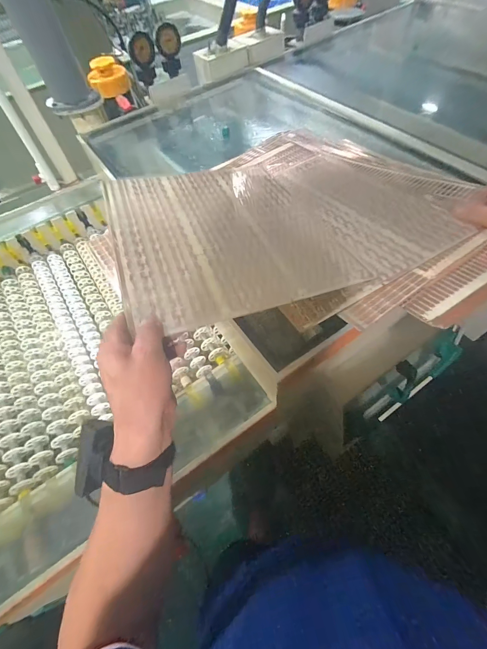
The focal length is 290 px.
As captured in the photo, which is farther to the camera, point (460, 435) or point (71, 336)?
point (71, 336)

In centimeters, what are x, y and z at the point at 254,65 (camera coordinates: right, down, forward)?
(3.6, -85.5, 96.7)

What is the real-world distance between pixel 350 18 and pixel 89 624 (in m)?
1.81

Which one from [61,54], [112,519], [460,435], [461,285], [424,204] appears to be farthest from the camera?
[61,54]

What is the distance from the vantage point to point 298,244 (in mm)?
455

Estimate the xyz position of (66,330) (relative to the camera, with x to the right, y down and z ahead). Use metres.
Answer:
(-0.444, 0.017, 0.728)

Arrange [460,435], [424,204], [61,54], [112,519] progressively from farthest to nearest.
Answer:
1. [61,54]
2. [460,435]
3. [424,204]
4. [112,519]

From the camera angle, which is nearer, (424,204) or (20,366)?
(424,204)

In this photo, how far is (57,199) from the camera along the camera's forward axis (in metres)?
0.91

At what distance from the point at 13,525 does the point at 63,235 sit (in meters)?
0.76

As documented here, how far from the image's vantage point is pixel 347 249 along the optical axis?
44.6cm

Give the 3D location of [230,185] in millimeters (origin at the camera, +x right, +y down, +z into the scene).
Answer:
(-25, -269, 564)

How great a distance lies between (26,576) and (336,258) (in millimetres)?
663

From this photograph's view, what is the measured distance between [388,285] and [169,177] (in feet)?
1.47

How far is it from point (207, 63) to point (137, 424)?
114.0 centimetres

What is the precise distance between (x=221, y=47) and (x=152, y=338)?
107.4 cm

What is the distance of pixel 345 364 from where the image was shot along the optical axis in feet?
2.01

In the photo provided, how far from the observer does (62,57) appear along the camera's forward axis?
0.81 m

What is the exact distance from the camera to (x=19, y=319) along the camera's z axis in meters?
0.76

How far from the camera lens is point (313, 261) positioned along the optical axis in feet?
1.41

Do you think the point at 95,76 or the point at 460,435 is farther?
the point at 95,76

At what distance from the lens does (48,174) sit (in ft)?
2.92

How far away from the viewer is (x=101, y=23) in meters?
1.40
